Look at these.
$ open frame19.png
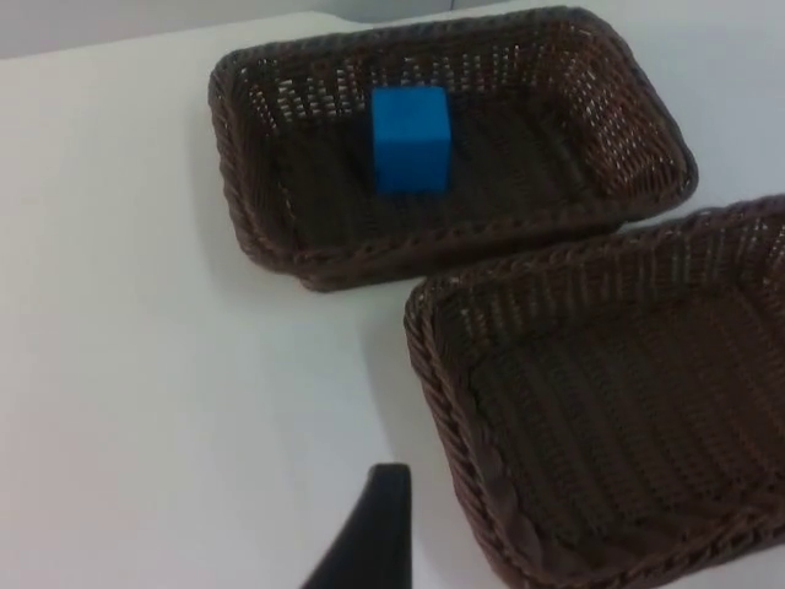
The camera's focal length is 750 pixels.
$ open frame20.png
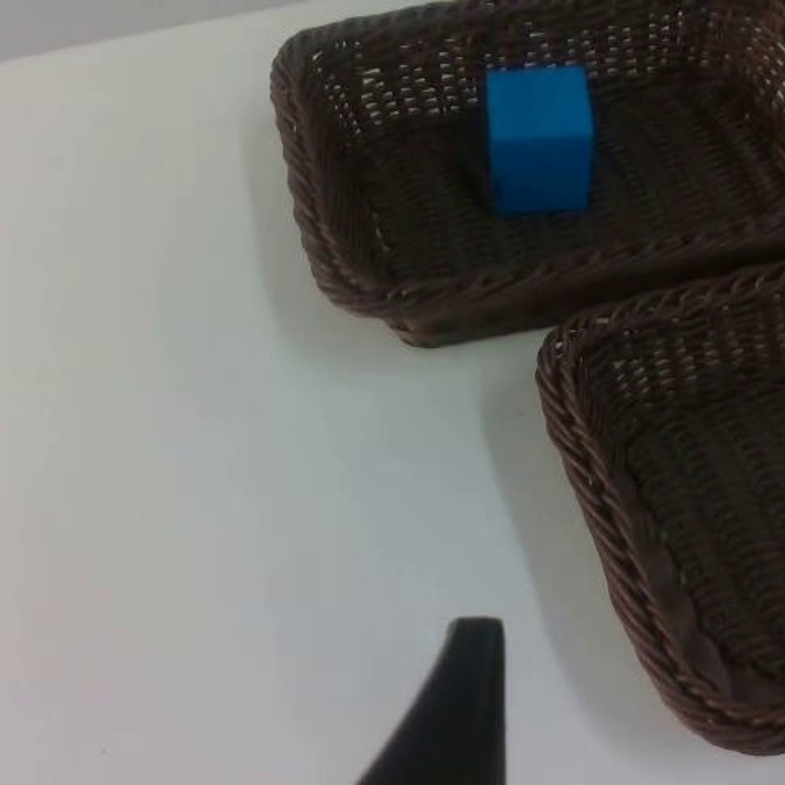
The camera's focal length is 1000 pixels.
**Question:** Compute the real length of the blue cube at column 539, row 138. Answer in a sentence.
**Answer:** I'd put the blue cube at column 539, row 138 at 69 millimeters.

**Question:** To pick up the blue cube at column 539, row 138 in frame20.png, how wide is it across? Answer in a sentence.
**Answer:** I'd say 49 millimeters.

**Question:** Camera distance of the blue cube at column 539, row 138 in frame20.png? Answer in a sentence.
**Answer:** I'd say 477 millimeters.

